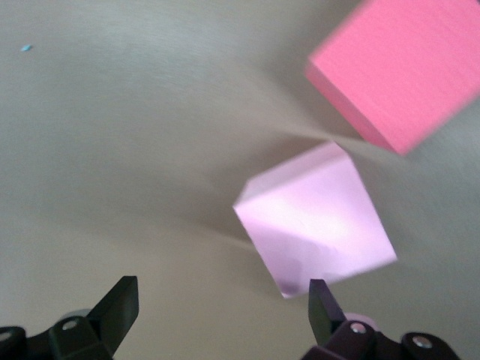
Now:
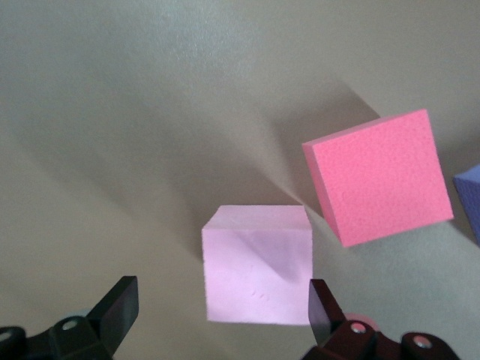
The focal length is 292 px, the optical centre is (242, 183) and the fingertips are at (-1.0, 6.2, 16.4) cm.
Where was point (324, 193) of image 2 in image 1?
[350, 107]
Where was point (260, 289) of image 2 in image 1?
[323, 244]
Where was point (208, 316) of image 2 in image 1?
[284, 293]
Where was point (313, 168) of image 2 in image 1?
[326, 87]
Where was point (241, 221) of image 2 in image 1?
[272, 183]
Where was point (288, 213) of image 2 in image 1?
[320, 153]
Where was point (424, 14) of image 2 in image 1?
out of view
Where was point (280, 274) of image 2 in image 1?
[336, 219]
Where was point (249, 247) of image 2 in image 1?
[291, 205]
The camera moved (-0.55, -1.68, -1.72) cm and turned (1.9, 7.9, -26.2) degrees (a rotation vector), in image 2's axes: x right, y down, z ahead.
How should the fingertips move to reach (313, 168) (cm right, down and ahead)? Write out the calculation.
Match in image 1: (326, 87)
Lens distortion: small
Corrected for the turn = (326, 87) rotated by (-1.9, -7.9, 26.2) degrees = (314, 137)
Parallax in y = 137 - 168 = -31 px
Pixels from centre = 137 - 183 = -46 px
Depth = (focal length × move down - pixels from centre × move ahead) / parallax = (292 × (-1.68) - (-46) × (-1.72)) / (-31) = (-490.56 - 79.12) / (-31) = -569.68 / (-31) = 18.4 cm
Right of the camera = (x - centre x) × depth / focal length = (313 - 242) × 18.4 / 292 = 4.5 cm
Down from the camera = (y - centre y) × depth / focal length = (168 - 183) × 18.4 / 292 = -0.9 cm
From the fingertips = (right, down, depth) - fingertips = (4.5, -0.9, 18.4) - (-1.0, 6.2, 16.4) = (5.5, -7.1, 2.0) cm
Between the fingers? no
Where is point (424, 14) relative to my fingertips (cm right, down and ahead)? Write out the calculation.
Match in image 1: out of view, so can't triangulate
Depth by eye ≈ 19.1 cm
Right of the camera ≈ 12.1 cm
Down from the camera ≈ -11.2 cm
From the fingertips = (right, down, depth) - fingertips = (12.1, -11.2, 19.1) - (-1.0, 6.2, 16.4) = (13.1, -17.4, 2.7) cm
Between the fingers? no
